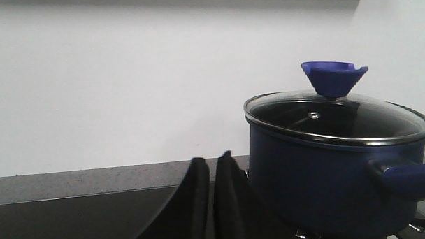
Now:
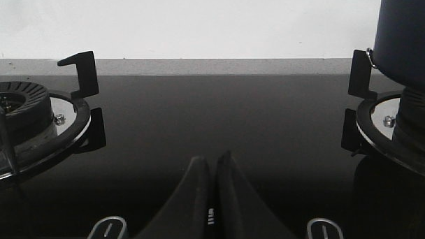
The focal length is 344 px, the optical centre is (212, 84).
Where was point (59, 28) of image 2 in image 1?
out of view
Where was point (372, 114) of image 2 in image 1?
hidden
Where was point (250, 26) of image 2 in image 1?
[150, 134]
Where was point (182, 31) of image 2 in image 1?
[81, 143]
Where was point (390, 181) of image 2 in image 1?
out of view
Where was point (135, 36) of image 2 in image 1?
[29, 152]
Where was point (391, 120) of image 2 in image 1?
hidden
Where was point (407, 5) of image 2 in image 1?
[265, 151]
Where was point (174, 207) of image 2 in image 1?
on the gripper
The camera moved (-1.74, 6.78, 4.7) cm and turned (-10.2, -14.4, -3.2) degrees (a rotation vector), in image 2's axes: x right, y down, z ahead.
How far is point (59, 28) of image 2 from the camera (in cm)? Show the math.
In image 1: out of view, so can't triangulate
Depth ~ 55.4 cm
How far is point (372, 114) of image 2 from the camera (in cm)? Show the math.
In image 1: hidden, so can't triangulate
Depth ~ 33.7 cm
